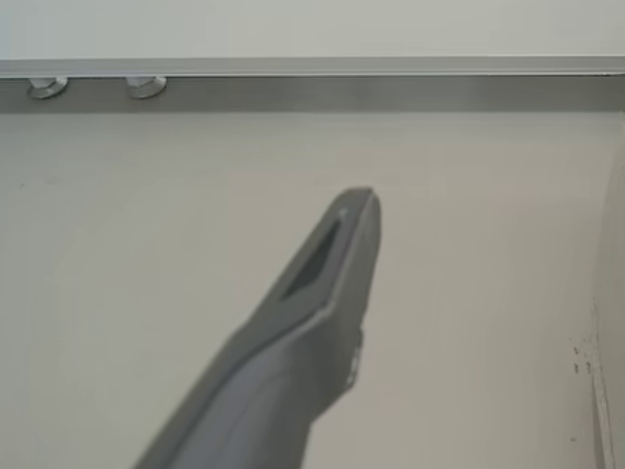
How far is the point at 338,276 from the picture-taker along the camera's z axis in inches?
3.59

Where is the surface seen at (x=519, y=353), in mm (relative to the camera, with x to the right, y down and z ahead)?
(141, 84, 459)

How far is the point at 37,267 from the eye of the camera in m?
0.61

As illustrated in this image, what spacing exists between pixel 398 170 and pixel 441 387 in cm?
20.9

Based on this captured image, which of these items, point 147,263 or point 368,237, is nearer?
point 368,237

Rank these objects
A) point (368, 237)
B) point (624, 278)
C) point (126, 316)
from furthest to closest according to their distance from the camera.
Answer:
point (126, 316)
point (624, 278)
point (368, 237)

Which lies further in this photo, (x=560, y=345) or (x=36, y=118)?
(x=36, y=118)

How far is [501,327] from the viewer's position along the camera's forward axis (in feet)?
1.56

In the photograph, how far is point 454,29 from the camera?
21.21 inches

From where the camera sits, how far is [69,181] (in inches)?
26.45

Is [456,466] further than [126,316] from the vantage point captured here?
No

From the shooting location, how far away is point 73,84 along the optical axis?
30.59 inches

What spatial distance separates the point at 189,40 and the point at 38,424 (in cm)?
31.4

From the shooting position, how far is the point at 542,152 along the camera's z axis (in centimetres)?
56.9

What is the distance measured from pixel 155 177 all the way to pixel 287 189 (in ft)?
0.41

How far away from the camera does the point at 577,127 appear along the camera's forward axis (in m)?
0.58

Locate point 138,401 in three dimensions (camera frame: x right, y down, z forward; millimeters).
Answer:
(-112, 111, 510)

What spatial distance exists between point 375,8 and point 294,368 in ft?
1.64

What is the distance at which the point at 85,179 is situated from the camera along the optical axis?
0.67 meters

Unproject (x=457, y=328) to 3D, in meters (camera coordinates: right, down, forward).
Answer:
(0.103, 0.069, 0.483)

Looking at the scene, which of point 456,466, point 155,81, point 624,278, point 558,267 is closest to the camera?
point 624,278

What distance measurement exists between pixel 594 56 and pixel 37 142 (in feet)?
1.74

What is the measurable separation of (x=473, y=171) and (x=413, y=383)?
201 millimetres
